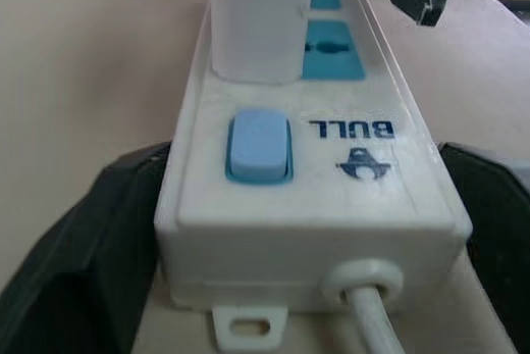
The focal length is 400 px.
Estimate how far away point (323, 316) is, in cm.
9.0
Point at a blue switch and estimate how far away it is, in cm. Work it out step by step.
Position in the image: (260, 147)
Opposite edges: (227, 146), (290, 146)
Apparent span = 290 − 227 = 63 px
True span ≈ 1.3 cm
Distance from the camera = focal length × true span / apparent span = 400 × 1.3 / 63 = 8.3 cm
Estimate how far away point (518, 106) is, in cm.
15.2
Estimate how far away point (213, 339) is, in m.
0.086
